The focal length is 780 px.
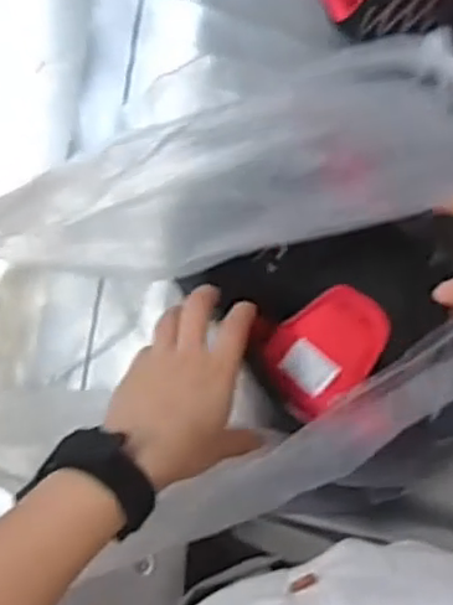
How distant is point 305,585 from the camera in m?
0.320

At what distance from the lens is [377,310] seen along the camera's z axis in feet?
1.761

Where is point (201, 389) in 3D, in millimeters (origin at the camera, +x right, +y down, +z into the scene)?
(-15, 53, 469)

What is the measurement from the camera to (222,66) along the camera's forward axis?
56.5cm

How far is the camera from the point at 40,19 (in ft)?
2.310

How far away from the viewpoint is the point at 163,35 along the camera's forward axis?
0.688 m

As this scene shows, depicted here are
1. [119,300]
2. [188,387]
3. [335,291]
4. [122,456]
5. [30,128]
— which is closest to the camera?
[122,456]

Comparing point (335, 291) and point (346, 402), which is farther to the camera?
point (335, 291)

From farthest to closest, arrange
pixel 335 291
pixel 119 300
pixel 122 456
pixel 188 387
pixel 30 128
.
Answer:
pixel 30 128, pixel 119 300, pixel 335 291, pixel 188 387, pixel 122 456

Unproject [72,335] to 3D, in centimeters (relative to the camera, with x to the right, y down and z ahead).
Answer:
(-12.6, 2.7, 63.8)

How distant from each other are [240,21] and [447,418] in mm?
382

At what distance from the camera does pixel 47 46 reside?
2.317 ft

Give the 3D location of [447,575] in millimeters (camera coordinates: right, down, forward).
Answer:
(84, 104, 289)

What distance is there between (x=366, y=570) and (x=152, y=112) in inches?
15.20

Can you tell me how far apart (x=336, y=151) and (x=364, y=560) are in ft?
0.781

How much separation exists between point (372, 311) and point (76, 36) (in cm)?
37.7

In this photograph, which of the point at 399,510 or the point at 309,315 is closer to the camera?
the point at 309,315

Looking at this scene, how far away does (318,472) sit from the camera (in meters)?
0.488

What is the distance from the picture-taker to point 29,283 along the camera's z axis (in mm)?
660

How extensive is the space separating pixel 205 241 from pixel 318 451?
0.168 metres

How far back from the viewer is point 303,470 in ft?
1.593

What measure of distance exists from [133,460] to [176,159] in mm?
175

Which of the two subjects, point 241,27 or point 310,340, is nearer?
point 310,340
